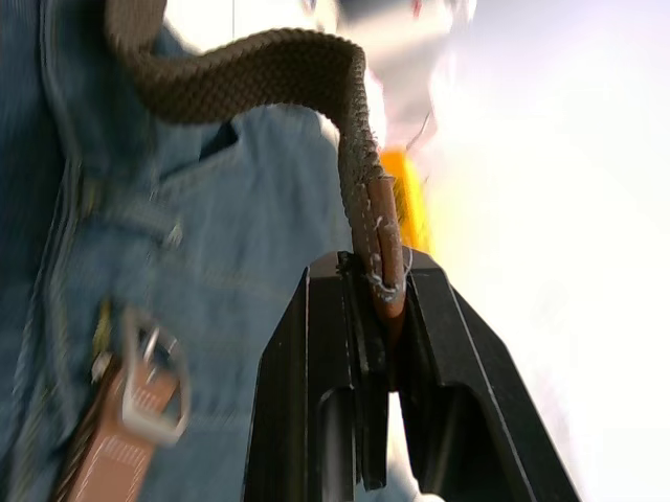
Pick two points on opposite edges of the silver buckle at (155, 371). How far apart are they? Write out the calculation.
Physical size: about 4.8 cm
Opposite edges: (155, 442), (156, 323)
Size in the image = sqrt((156 - 155)^2 + (442 - 323)^2) = 119 px
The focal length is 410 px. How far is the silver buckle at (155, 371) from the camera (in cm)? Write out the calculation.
Distance = focal length * physical size / size in the image = 410 * 4.8 / 119 = 16.5 cm
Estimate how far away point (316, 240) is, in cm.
34.1
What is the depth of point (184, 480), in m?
0.173
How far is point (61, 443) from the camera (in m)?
0.131
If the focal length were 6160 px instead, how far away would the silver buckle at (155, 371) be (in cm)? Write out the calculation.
Distance = focal length * physical size / size in the image = 6160 * 4.8 / 119 = 248.5 cm
